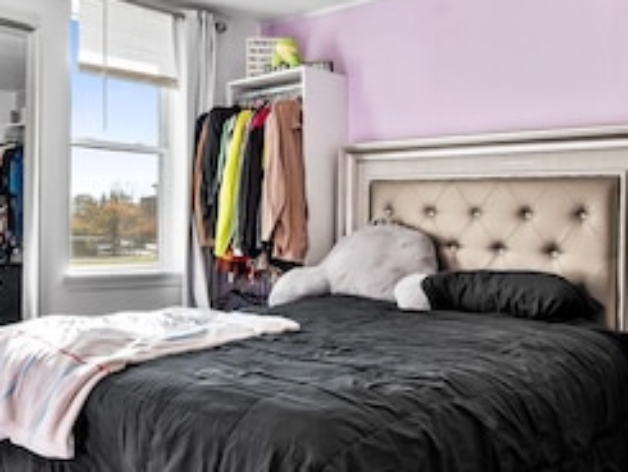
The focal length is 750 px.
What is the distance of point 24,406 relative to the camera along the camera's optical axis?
1.71 m

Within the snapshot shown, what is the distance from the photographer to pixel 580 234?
117 inches

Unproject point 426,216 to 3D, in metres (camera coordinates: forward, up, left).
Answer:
(3.49, 0.08, -0.51)

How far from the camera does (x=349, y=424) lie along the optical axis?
52.5 inches

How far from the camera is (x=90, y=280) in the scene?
11.8 ft

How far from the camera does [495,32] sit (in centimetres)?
349

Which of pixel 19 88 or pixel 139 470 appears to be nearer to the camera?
pixel 139 470

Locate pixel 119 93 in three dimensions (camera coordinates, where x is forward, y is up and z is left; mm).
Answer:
(3819, 711, 995)

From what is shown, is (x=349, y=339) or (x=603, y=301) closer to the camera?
(x=349, y=339)

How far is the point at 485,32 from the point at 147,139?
177cm

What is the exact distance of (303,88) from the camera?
3818 mm

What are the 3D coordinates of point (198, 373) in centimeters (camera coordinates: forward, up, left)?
(165, -31, 26)

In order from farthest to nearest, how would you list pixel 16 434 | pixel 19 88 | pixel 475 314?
pixel 19 88
pixel 475 314
pixel 16 434

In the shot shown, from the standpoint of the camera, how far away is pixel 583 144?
307 cm

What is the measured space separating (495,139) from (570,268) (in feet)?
2.15

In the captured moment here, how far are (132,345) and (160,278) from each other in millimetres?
2153

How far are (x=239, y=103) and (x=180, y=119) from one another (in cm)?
35

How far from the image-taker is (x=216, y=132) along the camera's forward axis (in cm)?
394

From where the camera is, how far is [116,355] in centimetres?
174

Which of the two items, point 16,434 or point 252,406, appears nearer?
point 252,406

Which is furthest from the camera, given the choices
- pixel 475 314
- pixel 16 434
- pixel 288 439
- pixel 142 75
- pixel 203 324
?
pixel 142 75

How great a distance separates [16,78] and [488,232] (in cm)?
217

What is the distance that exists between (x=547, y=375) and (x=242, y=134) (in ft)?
7.46
